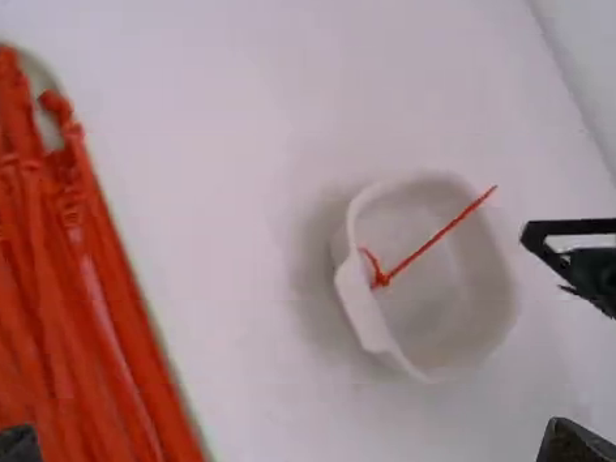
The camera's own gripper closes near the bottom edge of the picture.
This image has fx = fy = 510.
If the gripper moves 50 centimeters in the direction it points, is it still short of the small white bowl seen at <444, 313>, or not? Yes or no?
no
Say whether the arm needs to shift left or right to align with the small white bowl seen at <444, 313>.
right
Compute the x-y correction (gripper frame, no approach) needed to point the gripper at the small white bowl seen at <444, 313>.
right by 12.9 centimeters, down by 15.2 centimeters
